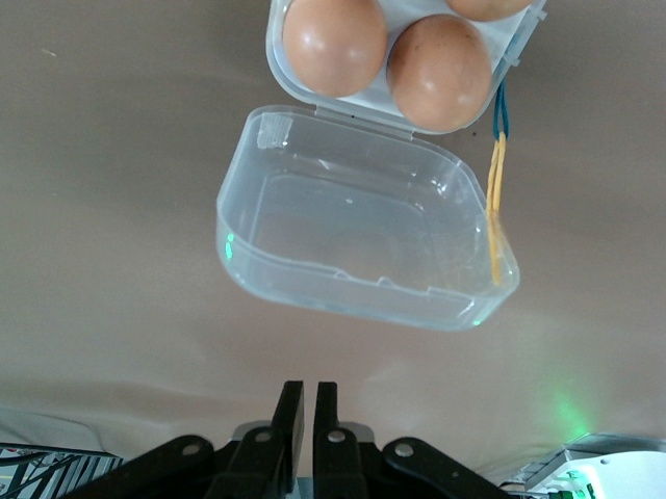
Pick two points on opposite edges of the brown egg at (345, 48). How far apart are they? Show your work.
Actual size ~ 4.0 cm
Edges: (284, 48), (385, 48)
Size in pixels = 385 - 284 = 101 px
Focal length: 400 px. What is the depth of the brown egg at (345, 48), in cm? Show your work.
Distance from the camera = focal length * actual size / size in pixels = 400 * 4.0 / 101 = 15.8 cm
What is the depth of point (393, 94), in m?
0.175
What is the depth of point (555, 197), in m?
0.264
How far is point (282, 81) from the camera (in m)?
0.175
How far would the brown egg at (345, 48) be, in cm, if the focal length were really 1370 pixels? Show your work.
Distance from the camera = focal length * actual size / size in pixels = 1370 * 4.0 / 101 = 54.3 cm
